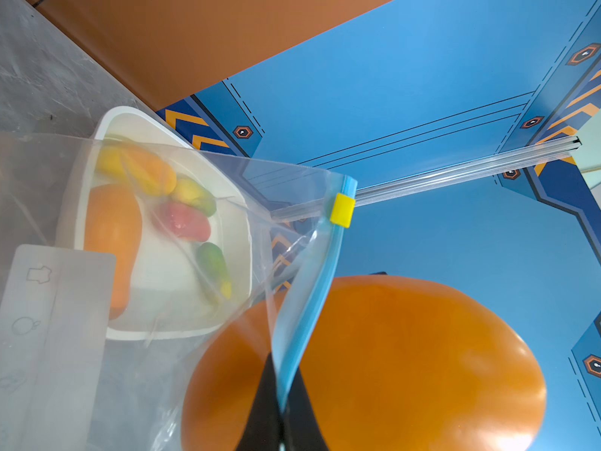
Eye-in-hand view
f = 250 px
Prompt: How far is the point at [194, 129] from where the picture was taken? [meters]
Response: roughly 0.56 m

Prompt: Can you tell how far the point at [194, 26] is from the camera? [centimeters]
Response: roughly 37 cm

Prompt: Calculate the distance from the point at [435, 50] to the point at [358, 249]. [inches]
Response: roughly 23 in

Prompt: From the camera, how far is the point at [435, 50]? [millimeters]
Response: roughly 464 mm

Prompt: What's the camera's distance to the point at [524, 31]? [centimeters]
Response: roughly 45 cm

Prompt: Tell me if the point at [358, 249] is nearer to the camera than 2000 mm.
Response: yes

